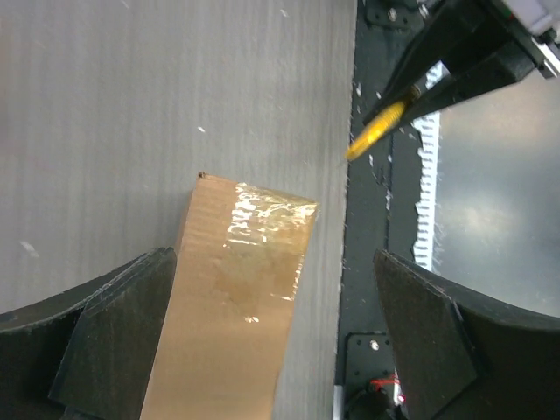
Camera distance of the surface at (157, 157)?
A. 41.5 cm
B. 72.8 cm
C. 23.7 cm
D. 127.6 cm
A
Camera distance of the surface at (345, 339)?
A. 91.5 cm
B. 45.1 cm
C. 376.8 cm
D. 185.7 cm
B
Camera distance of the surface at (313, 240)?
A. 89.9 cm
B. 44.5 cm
B
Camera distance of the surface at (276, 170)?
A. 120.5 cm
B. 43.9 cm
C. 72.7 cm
B
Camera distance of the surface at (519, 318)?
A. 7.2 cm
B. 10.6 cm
A
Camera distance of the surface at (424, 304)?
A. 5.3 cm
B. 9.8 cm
B
